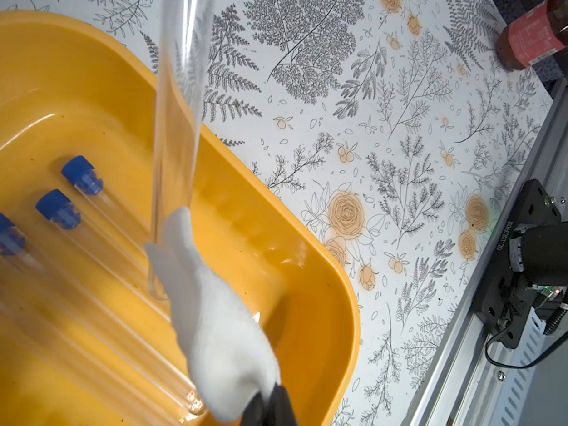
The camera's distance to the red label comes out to 36 cm.
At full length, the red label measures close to 5 cm.
